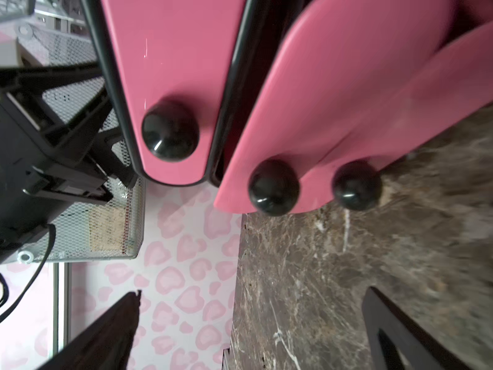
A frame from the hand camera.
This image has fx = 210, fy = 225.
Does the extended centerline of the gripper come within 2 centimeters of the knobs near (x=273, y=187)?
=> No.
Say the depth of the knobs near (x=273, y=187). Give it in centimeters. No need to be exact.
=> 11
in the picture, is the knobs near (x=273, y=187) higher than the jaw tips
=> Yes.
